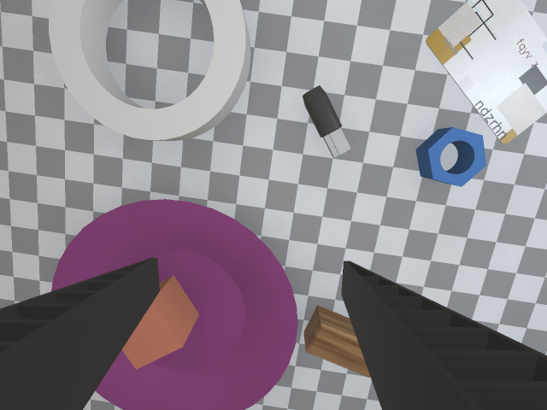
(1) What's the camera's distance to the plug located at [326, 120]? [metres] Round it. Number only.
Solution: 0.17
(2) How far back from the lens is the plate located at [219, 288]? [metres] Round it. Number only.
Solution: 0.21
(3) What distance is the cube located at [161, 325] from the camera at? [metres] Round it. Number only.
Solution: 0.18
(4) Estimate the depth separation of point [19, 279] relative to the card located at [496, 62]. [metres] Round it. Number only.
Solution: 0.04
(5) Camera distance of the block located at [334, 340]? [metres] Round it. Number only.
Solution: 0.19
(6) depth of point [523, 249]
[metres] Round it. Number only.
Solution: 0.20
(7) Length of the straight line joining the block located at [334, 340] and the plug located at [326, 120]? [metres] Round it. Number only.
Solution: 0.14
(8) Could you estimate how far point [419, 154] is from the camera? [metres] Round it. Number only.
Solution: 0.19
